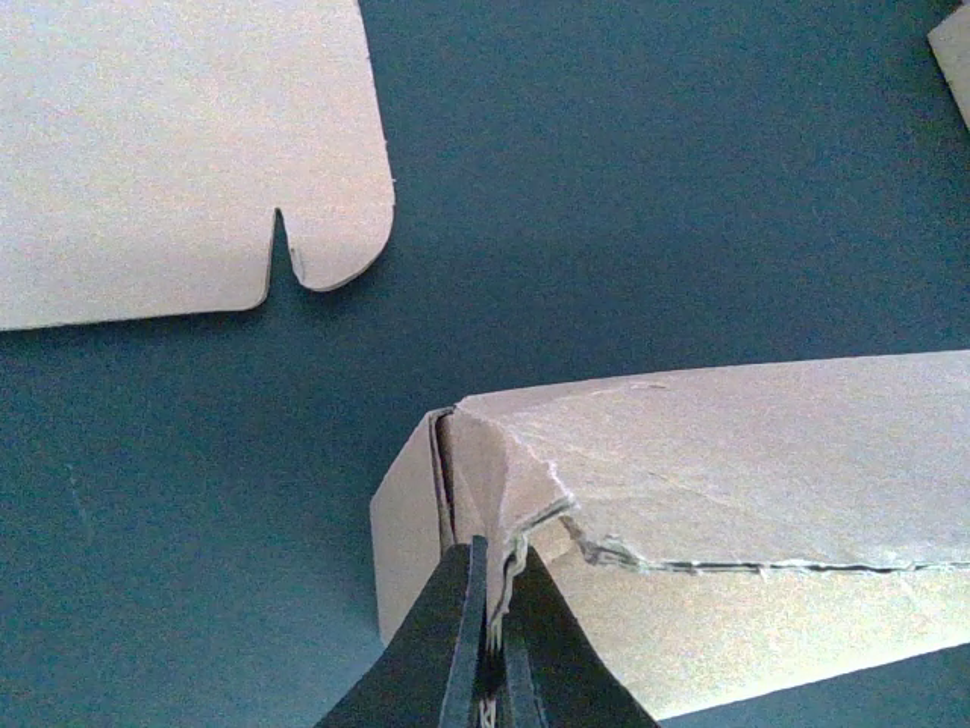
Distance and direction, both horizontal and vertical, from the gripper's aim to the sloping cardboard near (162, 122)? Answer in a sentence.
To aim the arm at the sloping cardboard near (162, 122), jog it 16.6 centimeters to the left and 5.6 centimeters up.

Given the gripper's current pointing direction, how far ahead of the fingertips is the sloping cardboard near (162, 122)? Answer in a sentence.
The sloping cardboard near (162, 122) lies ahead of the gripper tips, along the gripper axis, by 24.5 centimeters.

